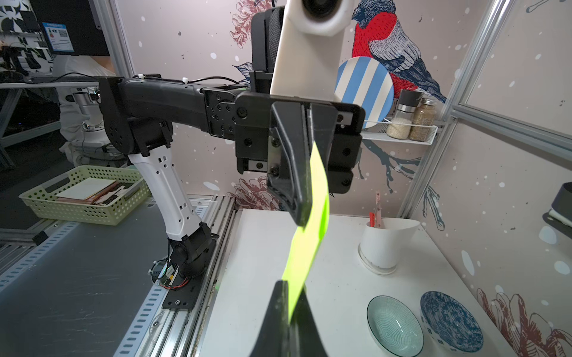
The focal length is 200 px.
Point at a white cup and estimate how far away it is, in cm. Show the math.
Location: (382, 243)
Edges: (369, 268), (396, 218)
Size in the image = √((396 - 369)² + (268 - 218)²) = 57 px
Real size ≈ 16.4 cm
Distance = focal length · real size / size in the image = 200 · 16.4 / 57 = 57.5 cm
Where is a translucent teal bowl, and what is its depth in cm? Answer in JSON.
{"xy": [394, 324], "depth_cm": 45.7}
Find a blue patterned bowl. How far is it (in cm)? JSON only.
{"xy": [450, 324], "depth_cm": 48.1}
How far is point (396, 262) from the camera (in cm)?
57.9
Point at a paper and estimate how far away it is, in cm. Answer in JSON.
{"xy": [308, 234], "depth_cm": 8.6}
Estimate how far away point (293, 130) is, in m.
0.12
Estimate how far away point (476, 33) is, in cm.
57.3
